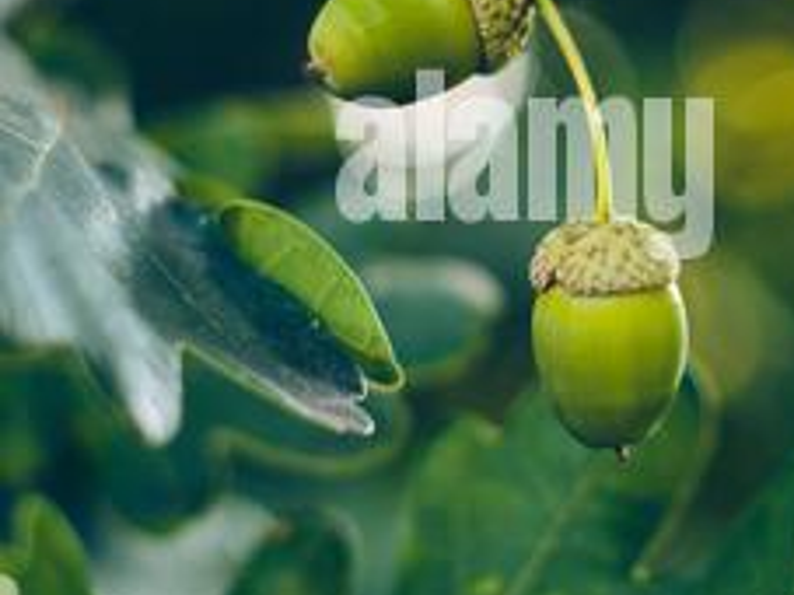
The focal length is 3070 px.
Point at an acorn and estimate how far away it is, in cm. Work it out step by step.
Pixel: (610, 327)
Edge pixels: (603, 225), (620, 453)
Apparent span = sqrt((620 - 603)**2 + (453 - 225)**2) = 229 px
Actual span ~ 2.5 cm
Depth = focal length * actual span / apparent span = 3070 * 2.5 / 229 = 33.5 cm
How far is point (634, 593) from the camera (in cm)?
39.5
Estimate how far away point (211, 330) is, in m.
0.326
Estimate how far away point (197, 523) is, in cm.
44.5
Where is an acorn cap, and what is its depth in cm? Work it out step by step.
Pixel: (606, 257)
Edge pixels: (533, 260), (676, 257)
Apparent span = sqrt((676 - 533)**2 + (260 - 257)**2) = 143 px
Actual span ~ 1.6 cm
Depth = focal length * actual span / apparent span = 3070 * 1.6 / 143 = 34.3 cm
